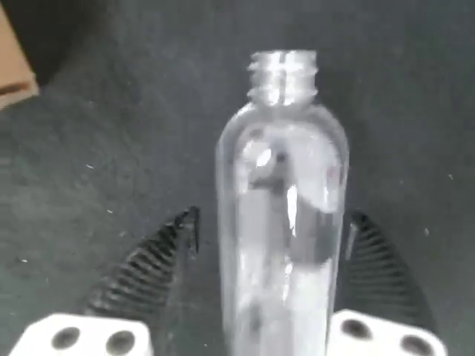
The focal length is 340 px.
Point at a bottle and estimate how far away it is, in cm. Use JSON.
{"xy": [283, 147], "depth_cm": 11.8}
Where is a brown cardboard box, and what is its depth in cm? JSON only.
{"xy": [18, 85], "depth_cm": 11.3}
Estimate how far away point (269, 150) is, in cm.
11.9
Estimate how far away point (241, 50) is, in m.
0.118
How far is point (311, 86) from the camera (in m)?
0.118
